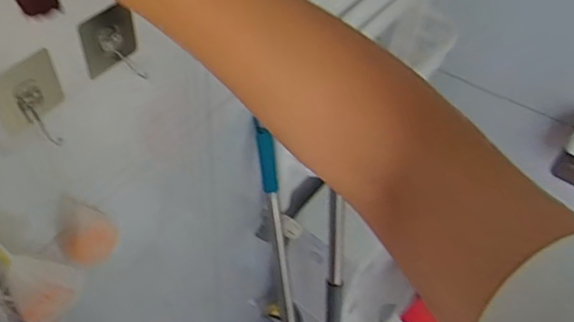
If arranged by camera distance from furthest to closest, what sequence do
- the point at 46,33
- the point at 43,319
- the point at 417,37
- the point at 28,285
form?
1. the point at 417,37
2. the point at 43,319
3. the point at 28,285
4. the point at 46,33

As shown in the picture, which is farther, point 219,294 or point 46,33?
point 219,294

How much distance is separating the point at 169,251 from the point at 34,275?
3.536 ft

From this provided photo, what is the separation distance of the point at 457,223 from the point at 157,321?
137.8 cm

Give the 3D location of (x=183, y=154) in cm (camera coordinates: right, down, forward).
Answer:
(-30.8, -1.8, 146.6)

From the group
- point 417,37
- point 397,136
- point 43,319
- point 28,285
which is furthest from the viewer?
point 417,37

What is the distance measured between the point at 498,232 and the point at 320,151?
10.5cm

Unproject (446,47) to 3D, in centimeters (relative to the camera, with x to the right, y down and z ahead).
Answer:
(30.1, -22.1, 109.8)

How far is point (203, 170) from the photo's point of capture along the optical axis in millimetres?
1479

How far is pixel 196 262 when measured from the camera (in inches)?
61.12

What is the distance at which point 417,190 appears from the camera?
11.94 inches

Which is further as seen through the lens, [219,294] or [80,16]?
[219,294]

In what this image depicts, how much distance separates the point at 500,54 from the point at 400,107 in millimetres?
1395

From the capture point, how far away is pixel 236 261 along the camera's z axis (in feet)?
5.12

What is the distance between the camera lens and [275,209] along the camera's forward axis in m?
0.90

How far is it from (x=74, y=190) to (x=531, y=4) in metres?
1.21

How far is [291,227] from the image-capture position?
3.556 feet

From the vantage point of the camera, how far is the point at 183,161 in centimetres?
147.2

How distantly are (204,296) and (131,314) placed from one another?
0.778 ft

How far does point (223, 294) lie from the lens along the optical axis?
1.58 m

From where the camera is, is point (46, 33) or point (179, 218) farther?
point (179, 218)

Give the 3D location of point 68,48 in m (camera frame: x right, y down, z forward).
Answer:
(-0.197, -0.102, 0.433)

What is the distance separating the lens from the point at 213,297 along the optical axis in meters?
1.57
